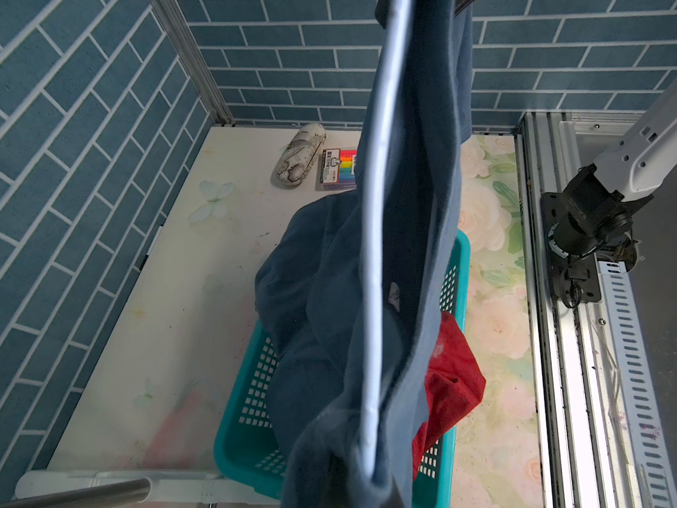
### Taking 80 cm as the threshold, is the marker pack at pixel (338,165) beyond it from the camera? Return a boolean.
false

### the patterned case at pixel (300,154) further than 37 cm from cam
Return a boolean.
true

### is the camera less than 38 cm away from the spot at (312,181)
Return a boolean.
false

